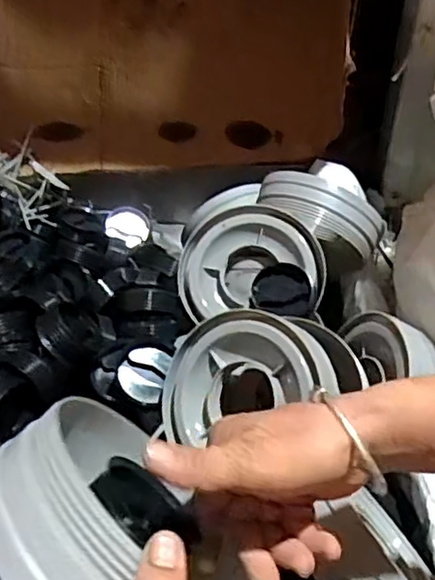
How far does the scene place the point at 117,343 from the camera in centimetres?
69.2

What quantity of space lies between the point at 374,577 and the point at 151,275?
553 millimetres

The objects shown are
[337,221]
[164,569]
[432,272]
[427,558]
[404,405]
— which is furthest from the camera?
[337,221]

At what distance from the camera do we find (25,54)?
1111mm

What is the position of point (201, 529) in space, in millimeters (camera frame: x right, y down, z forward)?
(-8, 135, 367)

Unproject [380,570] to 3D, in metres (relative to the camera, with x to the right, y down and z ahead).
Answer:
(0.108, 0.185, 0.425)

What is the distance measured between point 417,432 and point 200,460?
4.46 inches

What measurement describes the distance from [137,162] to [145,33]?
0.989ft

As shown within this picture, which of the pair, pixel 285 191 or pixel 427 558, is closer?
pixel 427 558

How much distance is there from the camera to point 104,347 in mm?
684

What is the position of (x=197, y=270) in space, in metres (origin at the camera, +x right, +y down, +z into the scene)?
(-0.022, -0.023, 0.729)

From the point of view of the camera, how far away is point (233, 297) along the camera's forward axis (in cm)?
73.8

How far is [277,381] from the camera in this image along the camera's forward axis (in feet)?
1.841

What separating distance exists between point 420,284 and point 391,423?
351 millimetres

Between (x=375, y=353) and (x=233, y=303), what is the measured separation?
0.551 ft

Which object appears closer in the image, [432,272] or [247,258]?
[432,272]

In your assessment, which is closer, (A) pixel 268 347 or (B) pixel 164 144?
(A) pixel 268 347

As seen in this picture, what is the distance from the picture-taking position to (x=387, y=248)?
1.111 m

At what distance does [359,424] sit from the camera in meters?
0.326

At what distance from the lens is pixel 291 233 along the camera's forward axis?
2.389ft

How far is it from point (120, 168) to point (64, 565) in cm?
81.9

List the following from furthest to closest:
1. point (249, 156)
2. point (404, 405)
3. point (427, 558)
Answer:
point (249, 156)
point (427, 558)
point (404, 405)

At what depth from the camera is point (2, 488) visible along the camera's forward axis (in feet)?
0.987
